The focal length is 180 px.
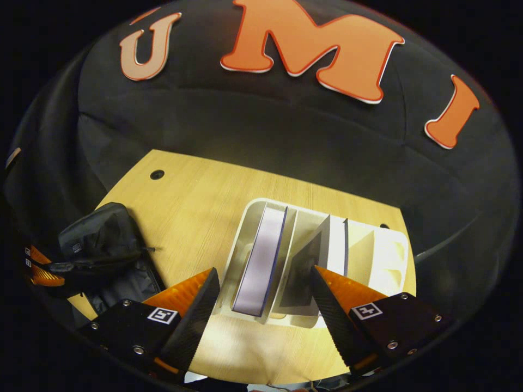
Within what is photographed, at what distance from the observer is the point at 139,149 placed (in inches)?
26.63

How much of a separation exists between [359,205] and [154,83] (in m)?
0.848

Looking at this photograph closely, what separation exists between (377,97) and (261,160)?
430 mm

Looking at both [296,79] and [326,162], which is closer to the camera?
[296,79]

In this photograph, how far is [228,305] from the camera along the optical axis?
309 millimetres

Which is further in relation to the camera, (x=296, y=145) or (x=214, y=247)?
(x=296, y=145)

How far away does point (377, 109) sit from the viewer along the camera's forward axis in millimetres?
312

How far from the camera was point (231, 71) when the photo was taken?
320 millimetres

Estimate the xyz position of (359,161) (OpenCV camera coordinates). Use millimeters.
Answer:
(301, -122, 472)

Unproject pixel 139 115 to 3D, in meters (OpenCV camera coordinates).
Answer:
(-0.465, -0.355, 0.487)

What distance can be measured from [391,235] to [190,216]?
0.506 metres

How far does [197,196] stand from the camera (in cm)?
52.5

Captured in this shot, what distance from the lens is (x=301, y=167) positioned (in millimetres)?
566

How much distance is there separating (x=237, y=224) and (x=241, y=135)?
0.996 ft

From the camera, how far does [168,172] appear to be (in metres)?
0.590

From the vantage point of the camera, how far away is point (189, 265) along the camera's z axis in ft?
1.201

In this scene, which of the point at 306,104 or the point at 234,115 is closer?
the point at 306,104

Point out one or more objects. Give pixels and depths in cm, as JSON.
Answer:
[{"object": "bookshelf", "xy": [322, 256], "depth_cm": 20.7}]
